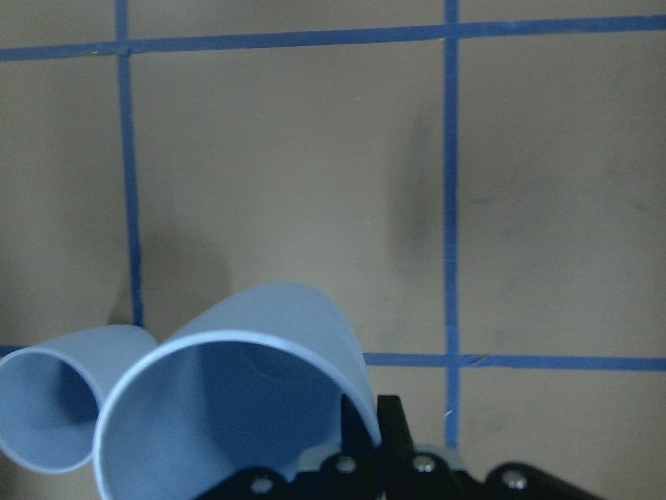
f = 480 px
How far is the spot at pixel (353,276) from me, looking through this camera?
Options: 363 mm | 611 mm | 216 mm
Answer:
363 mm
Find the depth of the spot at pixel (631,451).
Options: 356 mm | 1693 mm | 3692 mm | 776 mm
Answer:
356 mm
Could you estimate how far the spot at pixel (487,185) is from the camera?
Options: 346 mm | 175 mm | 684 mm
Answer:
346 mm
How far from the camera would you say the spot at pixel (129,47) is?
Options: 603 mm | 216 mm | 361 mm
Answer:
361 mm
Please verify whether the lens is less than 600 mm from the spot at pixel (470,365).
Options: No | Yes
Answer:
Yes
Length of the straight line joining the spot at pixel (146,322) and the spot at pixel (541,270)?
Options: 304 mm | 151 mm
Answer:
304 mm
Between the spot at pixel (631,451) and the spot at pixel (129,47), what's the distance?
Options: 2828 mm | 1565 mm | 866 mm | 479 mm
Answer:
479 mm
